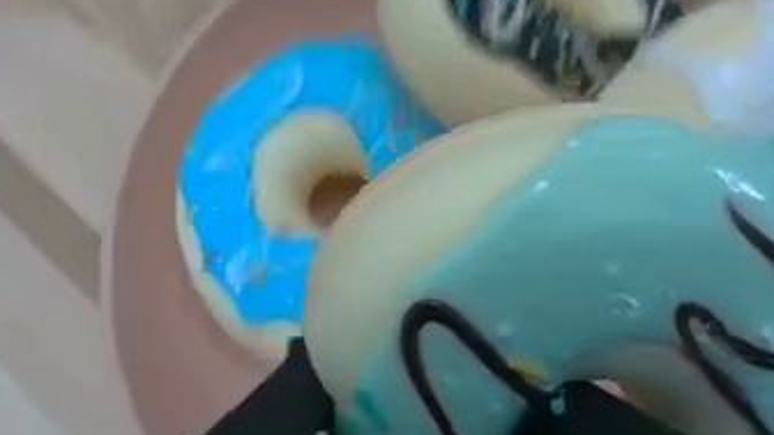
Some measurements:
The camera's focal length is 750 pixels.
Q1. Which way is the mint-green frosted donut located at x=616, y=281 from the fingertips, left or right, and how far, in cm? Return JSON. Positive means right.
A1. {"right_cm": 1.8}

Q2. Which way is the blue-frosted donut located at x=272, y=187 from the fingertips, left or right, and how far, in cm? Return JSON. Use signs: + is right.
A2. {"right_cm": -2.6}

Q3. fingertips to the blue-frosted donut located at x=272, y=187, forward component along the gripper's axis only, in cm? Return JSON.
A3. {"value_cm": 6.6}

